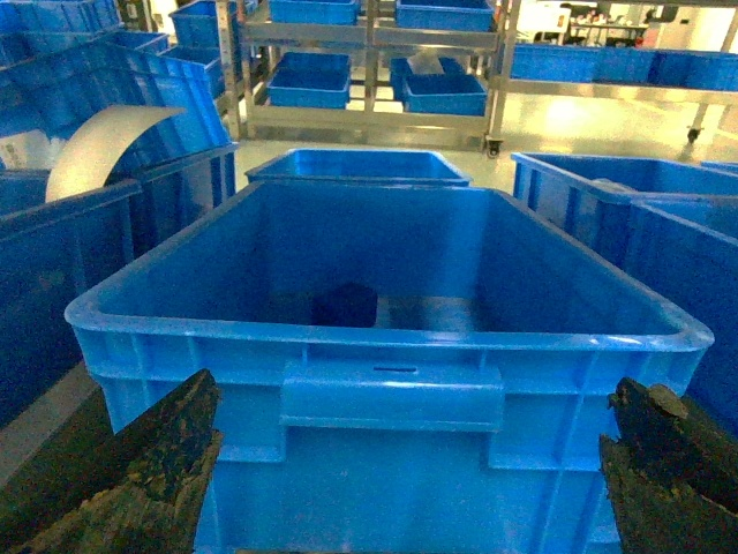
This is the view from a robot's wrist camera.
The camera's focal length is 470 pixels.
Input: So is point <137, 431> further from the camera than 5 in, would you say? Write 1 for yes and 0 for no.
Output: 0
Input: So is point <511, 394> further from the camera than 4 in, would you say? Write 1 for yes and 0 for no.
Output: 1
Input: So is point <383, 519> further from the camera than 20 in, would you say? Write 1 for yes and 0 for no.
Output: 0
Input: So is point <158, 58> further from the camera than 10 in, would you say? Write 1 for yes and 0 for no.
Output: 1
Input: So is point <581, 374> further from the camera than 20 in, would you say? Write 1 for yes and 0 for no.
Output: 0
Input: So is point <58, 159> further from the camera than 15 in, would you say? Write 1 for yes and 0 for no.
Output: 1
